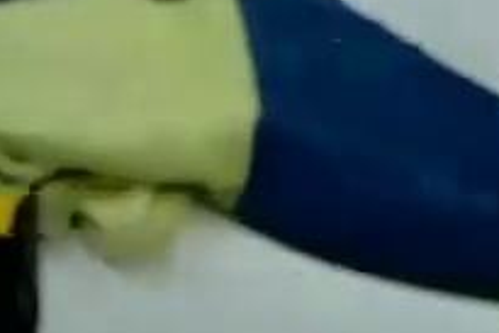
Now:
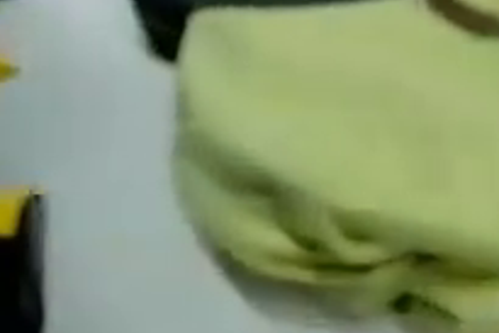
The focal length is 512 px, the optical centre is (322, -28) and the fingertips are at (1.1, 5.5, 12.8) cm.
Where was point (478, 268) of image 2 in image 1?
[118, 179]
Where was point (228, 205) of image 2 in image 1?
out of view
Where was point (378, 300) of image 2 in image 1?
[60, 220]
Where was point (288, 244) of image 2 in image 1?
out of view
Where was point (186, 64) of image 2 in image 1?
out of view
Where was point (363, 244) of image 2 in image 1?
[27, 166]
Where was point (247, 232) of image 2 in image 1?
out of view
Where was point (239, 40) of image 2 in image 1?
out of view
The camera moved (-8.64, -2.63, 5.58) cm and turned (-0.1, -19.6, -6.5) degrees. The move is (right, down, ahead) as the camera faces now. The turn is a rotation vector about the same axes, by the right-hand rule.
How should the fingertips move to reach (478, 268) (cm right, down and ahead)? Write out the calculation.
Match in image 1: (118, 179)
Lens distortion: too large to triangulate
Depth ≈ 15.9 cm
Right of the camera ≈ 5.7 cm
Down from the camera ≈ 10.9 cm
From the fingertips = (right, down, depth) − fingertips = (5.7, 10.9, 15.9) − (1.1, 5.5, 12.8) = (4.6, 5.4, 3.1) cm
Would closing now pinch that exact spot? no
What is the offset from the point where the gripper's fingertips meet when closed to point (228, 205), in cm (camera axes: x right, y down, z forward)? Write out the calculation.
Match in image 1: out of view, so can't triangulate
Depth ≈ 21.0 cm
Right of the camera ≈ -4.2 cm
Down from the camera ≈ 10.4 cm
From the fingertips = (right, down, depth) − fingertips = (-4.2, 10.4, 21.0) − (1.1, 5.5, 12.8) = (-5.3, 4.9, 8.2) cm
Would closing now pinch that exact spot? no
